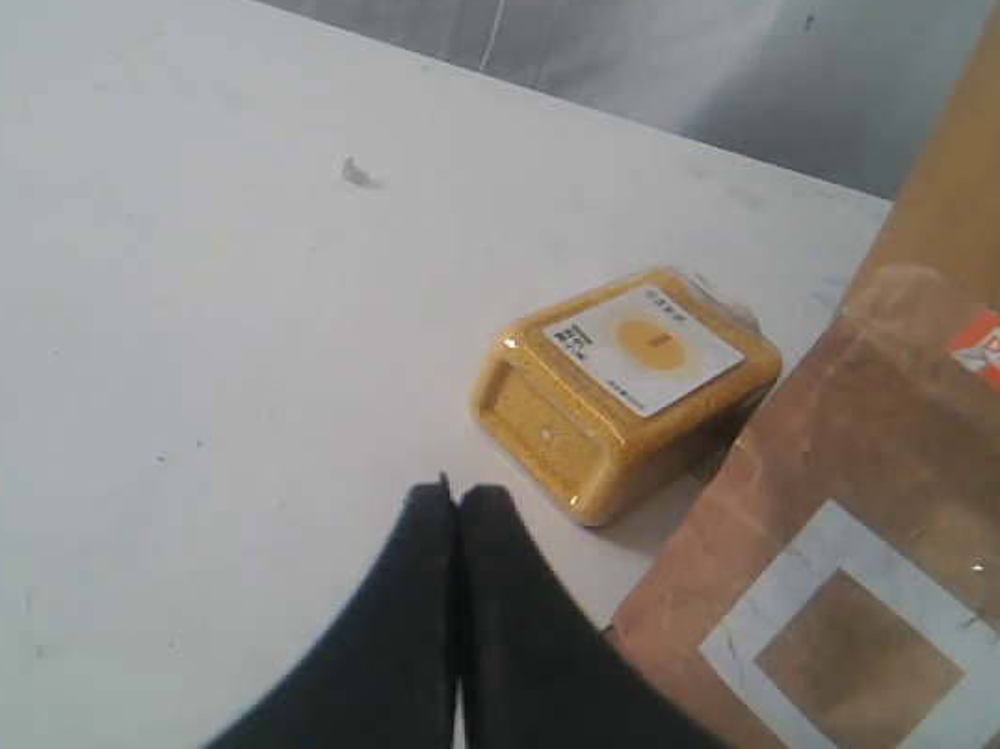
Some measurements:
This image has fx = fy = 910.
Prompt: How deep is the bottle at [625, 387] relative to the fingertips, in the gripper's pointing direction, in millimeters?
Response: about 237 millimeters

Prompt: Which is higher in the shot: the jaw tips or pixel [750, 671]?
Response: the jaw tips

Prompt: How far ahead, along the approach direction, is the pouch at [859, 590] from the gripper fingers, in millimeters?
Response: about 110 millimeters

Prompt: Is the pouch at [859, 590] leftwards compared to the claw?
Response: no

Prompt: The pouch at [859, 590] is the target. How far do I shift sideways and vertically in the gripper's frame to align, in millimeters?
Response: right 112 millimeters, down 91 millimeters

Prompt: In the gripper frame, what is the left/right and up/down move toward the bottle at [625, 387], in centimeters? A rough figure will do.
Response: right 7 centimeters, down 9 centimeters

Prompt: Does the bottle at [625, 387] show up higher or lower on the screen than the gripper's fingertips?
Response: higher

